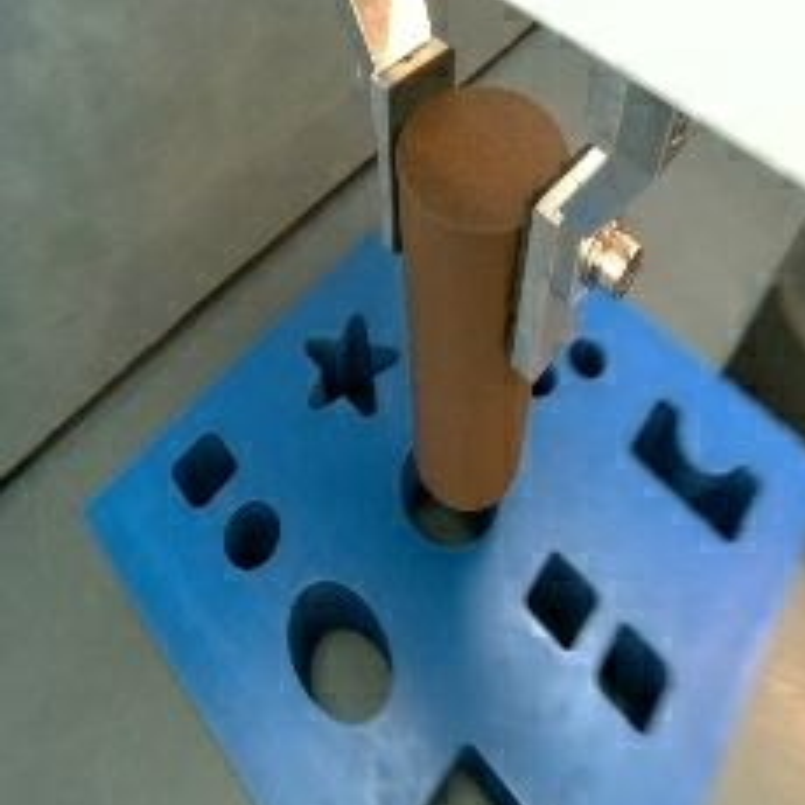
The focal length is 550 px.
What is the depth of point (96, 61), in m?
0.288
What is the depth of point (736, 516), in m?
0.247
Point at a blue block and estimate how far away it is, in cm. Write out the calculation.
Pixel: (589, 659)
Endpoints: (147, 447), (746, 684)
Apparent size = sqrt((746 - 147)**2 + (684 - 447)**2) = 644 px
Actual size ~ 25.2 cm
Depth = focal length * actual size / apparent size = 550 * 25.2 / 644 = 21.5 cm
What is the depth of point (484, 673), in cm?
20.1
